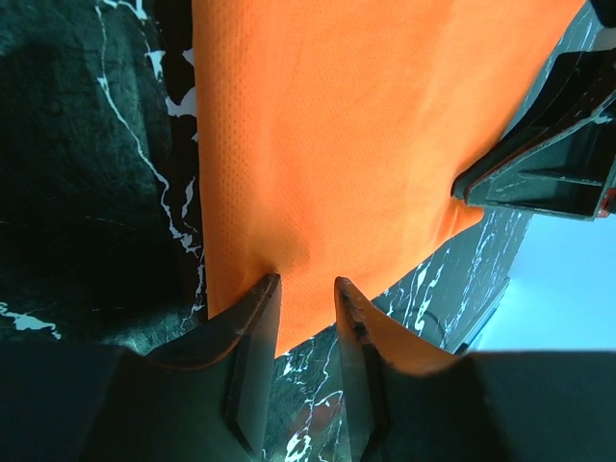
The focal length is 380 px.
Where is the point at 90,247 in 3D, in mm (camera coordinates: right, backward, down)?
(-55, -93, 3)

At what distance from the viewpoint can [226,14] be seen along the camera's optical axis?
8.6cm

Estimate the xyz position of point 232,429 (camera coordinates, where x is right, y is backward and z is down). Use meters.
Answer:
(-0.014, -0.069, 0.036)

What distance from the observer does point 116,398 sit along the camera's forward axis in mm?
34

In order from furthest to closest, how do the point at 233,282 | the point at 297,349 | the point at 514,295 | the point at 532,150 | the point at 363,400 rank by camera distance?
the point at 514,295 → the point at 532,150 → the point at 297,349 → the point at 233,282 → the point at 363,400

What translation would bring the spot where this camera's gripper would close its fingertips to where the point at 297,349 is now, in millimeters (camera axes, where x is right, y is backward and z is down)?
(-4, -51, 42)

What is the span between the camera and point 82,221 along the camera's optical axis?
89 millimetres

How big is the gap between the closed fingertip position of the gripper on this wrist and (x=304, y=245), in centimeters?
1.5

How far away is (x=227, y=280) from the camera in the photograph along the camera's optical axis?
12.5cm

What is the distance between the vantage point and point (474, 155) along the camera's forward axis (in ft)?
0.792

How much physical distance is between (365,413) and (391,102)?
12.0 cm

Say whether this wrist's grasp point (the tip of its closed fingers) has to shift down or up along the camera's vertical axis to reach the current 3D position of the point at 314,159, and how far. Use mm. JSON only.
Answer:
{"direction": "up", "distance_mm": 46}

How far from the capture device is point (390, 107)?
14.9 cm

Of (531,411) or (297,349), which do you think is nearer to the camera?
(531,411)

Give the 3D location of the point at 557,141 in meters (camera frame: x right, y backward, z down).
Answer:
(0.152, -0.227, -0.057)

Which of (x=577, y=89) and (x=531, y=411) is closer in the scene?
(x=531, y=411)

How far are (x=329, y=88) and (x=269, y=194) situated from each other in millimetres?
40

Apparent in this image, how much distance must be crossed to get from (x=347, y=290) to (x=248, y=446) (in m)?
0.056

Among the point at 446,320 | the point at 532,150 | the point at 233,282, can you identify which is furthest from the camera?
the point at 446,320

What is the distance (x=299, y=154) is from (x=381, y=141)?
0.154 feet

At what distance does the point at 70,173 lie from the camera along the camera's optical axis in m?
0.083

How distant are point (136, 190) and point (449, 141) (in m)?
0.168

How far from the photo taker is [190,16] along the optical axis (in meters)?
0.088

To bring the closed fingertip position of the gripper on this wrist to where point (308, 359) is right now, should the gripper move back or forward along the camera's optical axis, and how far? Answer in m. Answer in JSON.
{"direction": "forward", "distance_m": 0.066}

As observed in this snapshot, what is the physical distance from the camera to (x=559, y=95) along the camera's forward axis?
0.801 ft

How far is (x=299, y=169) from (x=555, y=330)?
0.819 meters

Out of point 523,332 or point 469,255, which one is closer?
point 469,255
